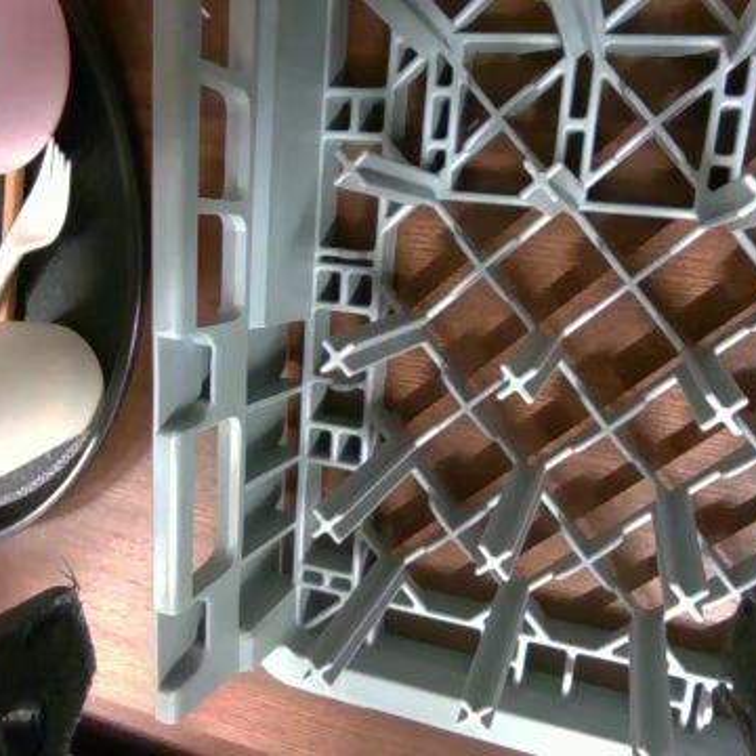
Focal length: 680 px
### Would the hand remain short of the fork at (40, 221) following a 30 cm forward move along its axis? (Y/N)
N

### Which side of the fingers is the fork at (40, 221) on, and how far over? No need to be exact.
left 18 cm

